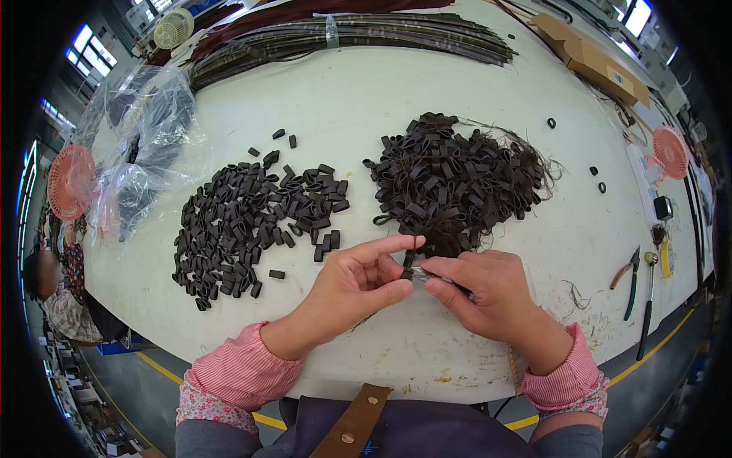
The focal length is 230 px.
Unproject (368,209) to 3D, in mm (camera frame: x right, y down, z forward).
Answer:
(-11, -35, 295)

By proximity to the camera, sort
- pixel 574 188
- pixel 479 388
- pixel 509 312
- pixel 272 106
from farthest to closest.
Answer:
1. pixel 272 106
2. pixel 574 188
3. pixel 479 388
4. pixel 509 312

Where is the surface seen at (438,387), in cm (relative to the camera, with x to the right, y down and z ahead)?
(7.6, 18.6, 24.0)

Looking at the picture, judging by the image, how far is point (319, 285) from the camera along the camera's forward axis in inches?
8.20

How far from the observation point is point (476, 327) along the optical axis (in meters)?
0.196

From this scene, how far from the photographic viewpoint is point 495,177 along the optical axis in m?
0.264

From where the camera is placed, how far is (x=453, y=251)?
25.6cm

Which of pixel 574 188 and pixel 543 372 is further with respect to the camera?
pixel 574 188

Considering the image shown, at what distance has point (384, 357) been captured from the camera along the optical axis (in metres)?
0.254

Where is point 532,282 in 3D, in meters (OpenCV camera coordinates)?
(0.213, 0.061, 0.266)

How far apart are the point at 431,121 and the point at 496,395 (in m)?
0.396

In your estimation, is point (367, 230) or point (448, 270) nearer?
point (448, 270)

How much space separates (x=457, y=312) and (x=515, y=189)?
18.8cm

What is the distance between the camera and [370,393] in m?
0.206

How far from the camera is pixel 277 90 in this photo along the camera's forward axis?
1.223 feet

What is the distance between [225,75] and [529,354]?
0.804 m

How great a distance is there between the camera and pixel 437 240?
255 millimetres

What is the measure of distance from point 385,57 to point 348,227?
370 millimetres

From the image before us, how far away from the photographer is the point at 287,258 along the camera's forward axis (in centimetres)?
28.7

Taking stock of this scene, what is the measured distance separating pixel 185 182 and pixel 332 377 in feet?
1.273

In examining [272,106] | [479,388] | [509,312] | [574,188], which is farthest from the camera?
[272,106]

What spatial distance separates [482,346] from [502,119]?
359 mm

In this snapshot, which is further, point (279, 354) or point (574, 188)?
point (574, 188)
